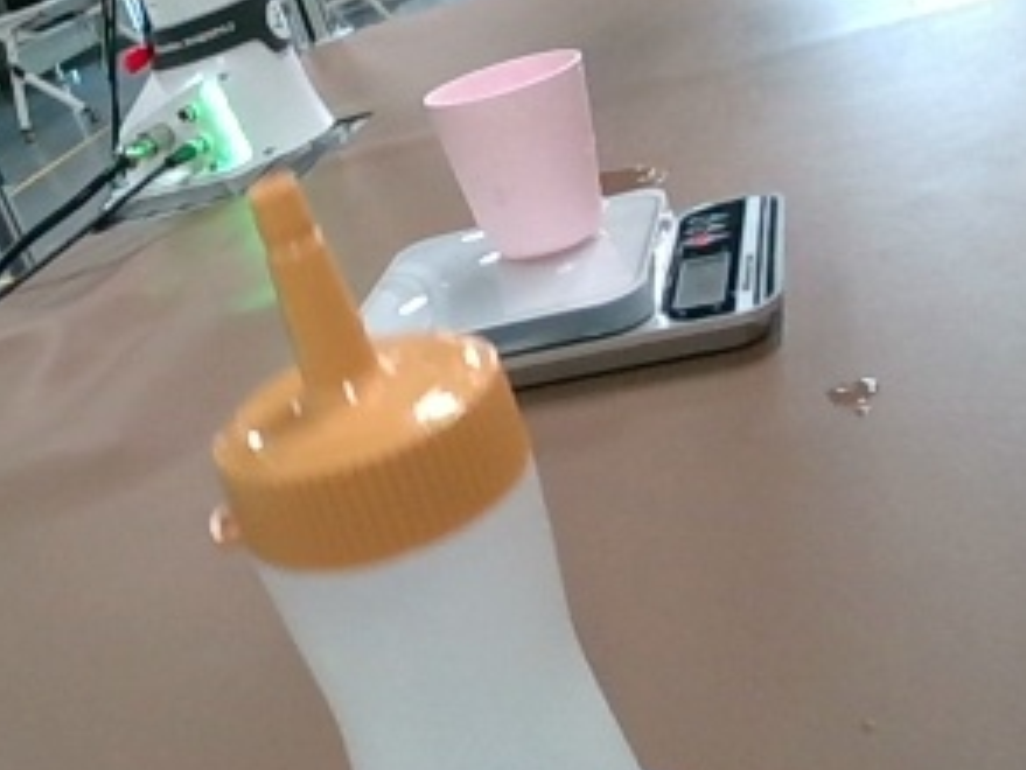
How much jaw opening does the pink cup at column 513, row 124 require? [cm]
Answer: 6.6
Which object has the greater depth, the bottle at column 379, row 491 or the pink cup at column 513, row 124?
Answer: pink cup
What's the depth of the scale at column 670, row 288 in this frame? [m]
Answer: 0.599
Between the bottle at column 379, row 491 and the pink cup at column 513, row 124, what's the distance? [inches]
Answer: 16.3
